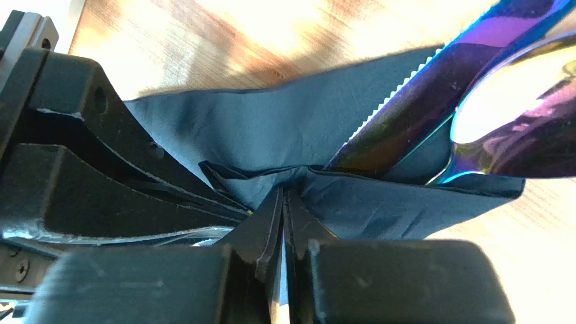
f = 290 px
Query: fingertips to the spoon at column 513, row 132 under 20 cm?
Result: Yep.
